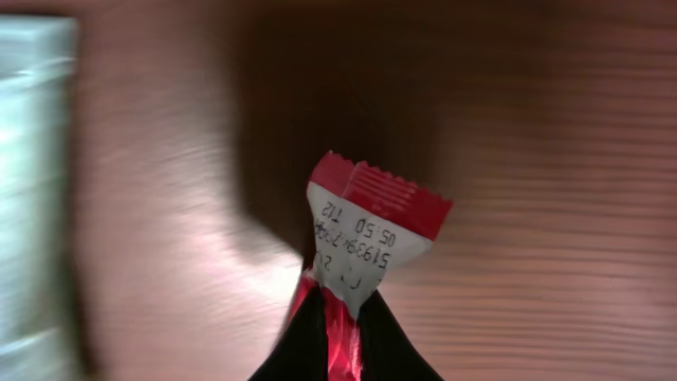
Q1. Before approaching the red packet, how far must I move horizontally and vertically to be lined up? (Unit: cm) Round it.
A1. Right: 1 cm / up: 3 cm

